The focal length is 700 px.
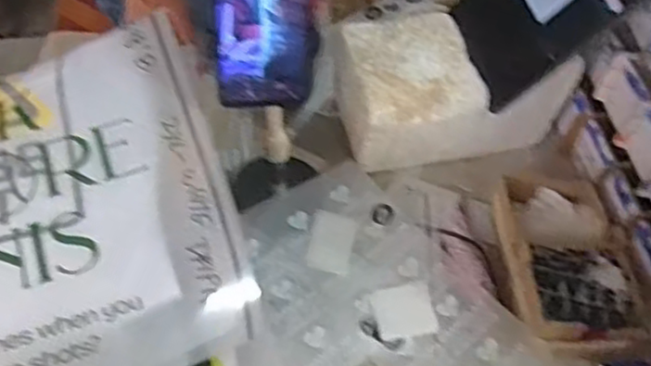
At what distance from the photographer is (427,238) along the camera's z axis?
2.508ft

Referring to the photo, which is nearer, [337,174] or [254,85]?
[254,85]

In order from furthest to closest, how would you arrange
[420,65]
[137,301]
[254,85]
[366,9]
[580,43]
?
[366,9], [420,65], [580,43], [254,85], [137,301]

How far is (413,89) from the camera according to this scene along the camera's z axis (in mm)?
755

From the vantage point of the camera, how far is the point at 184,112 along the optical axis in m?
0.59

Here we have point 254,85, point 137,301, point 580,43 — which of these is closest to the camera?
point 137,301

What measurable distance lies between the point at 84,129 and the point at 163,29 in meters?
0.12

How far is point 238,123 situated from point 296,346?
289 mm

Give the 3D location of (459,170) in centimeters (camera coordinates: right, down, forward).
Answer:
(15.9, -1.5, 83.3)

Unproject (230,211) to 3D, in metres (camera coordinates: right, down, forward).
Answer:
(-0.077, 0.023, 0.566)

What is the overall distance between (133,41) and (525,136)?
45.4 centimetres

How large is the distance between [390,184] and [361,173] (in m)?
0.04

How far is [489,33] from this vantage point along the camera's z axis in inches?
31.60

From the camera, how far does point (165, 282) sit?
0.53 m

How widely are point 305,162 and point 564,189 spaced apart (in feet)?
0.96

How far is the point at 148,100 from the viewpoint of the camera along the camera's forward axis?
1.947 feet

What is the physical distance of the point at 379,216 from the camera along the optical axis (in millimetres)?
780

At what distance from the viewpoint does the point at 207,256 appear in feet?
1.78

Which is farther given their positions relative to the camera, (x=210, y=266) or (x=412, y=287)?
(x=412, y=287)

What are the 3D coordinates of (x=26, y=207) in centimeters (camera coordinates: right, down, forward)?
(-23.3, 1.9, 54.2)

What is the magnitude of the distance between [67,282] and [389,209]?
374 millimetres

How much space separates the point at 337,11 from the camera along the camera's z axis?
1.03m

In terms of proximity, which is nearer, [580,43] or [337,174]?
[580,43]
